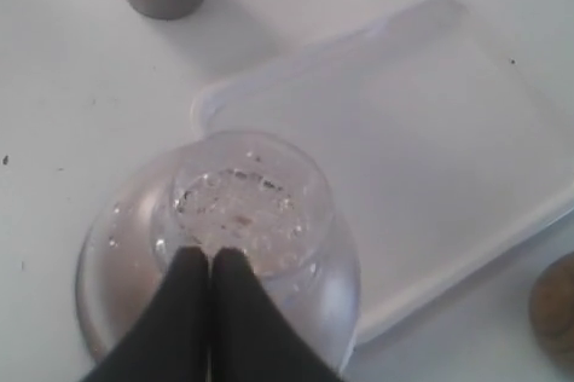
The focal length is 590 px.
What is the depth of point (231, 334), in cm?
8.5
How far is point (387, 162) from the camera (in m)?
0.378
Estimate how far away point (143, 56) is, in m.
0.404
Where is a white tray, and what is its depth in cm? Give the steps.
Pixel: (448, 161)
Edge pixels: (332, 40), (478, 268)
Size in the image = √((478 − 332)² + (268 − 40)²) = 271 px
Physical size ≈ 17.6 cm
Depth = focal length × physical size ÷ size in the image = 590 × 17.6 ÷ 271 = 38.3 cm
